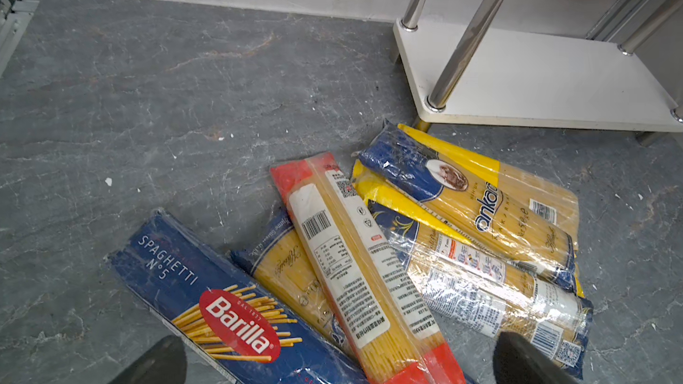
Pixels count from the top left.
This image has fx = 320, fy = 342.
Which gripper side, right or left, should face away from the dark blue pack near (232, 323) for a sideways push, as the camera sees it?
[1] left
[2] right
2

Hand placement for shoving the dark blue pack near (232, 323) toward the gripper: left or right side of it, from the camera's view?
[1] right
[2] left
2

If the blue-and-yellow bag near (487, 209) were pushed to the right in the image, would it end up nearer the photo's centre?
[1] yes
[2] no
2

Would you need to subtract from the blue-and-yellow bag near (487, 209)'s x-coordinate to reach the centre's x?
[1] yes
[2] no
1

